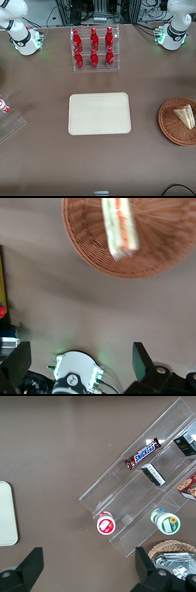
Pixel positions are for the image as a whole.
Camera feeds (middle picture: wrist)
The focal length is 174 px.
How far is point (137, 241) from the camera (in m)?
0.42
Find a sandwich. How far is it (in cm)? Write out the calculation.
Pixel: (119, 221)
Edges: (104, 224), (131, 217)
Size in pixels = sqrt((131 - 104)^2 + (224 - 217)^2) = 28 px
Actual size ≈ 5.4 cm
Depth = focal length * actual size / size in pixels = 174 * 5.4 / 28 = 33.6 cm
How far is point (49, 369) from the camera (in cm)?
80.0
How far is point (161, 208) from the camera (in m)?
0.38
